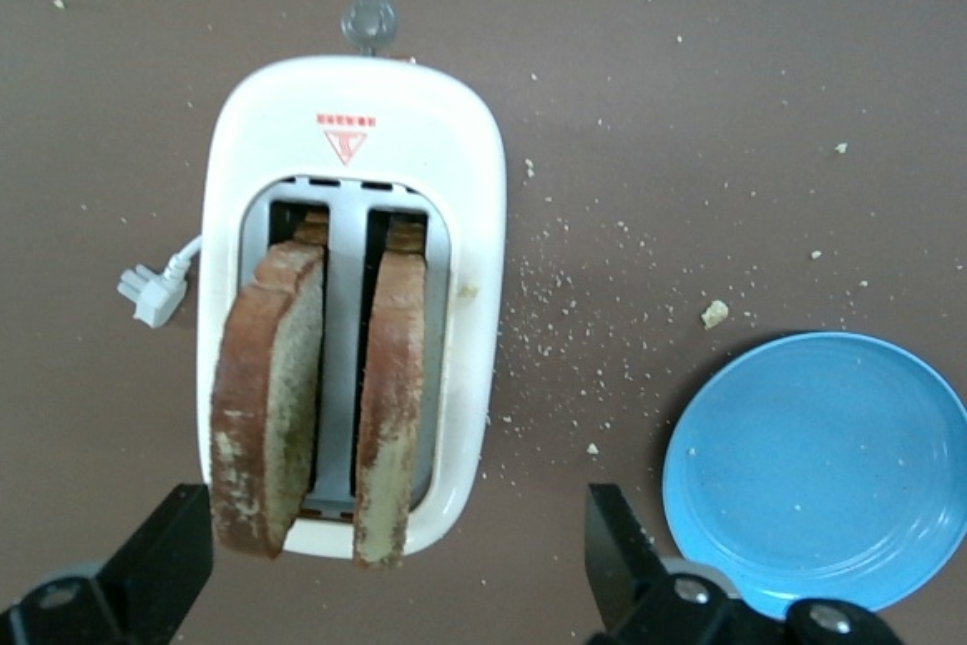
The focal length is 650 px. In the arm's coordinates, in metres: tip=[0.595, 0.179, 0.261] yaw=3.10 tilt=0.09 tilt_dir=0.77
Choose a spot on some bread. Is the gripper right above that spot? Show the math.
Bread: at (263, 406)
Where the gripper would land: (416, 432)
Error right in the image ≈ -0.048 m
Error up in the image ≈ 0.009 m
Image right, in the arm's axes = (cos(yaw), sin(yaw)) = (cos(3.10), sin(3.10)) = (-0.999, 0.042)
Image up, in the arm's axes = (-sin(yaw), cos(yaw)) = (-0.042, -0.999)
Move = error right × image right + error up × image up = -0.048 × (-0.999, 0.042) + 0.009 × (-0.042, -0.999) = (0.048, -0.011) m
Target = tip + move = (0.595, 0.179) + (0.048, -0.011) = (0.643, 0.168) m
Distance to move = √(0.048² + (-0.011)²) = 0.049 m
Lined up (within 0.02 m)? 0.049 ≥ 0.02, so no
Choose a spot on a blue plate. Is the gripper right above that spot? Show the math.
Blue plate: at (818, 462)
Where the gripper would land: (416, 432)
Error right in the image ≈ 0.244 m
Error up in the image ≈ -0.122 m
Image right, in the arm's axes = (cos(yaw), sin(yaw)) = (cos(3.10), sin(3.10)) = (-0.999, 0.042)
Image up, in the arm's axes = (-sin(yaw), cos(yaw)) = (-0.042, -0.999)
Move = error right × image right + error up × image up = 0.244 × (-0.999, 0.042) + (-0.122) × (-0.042, -0.999) = (-0.239, 0.132) m
Target = tip + move = (0.595, 0.179) + (-0.239, 0.132) = (0.356, 0.311) m
Distance to move = √((-0.239)² + 0.132²) = 0.273 m
Lined up (within 0.02 m)? 0.273 ≥ 0.02, so no
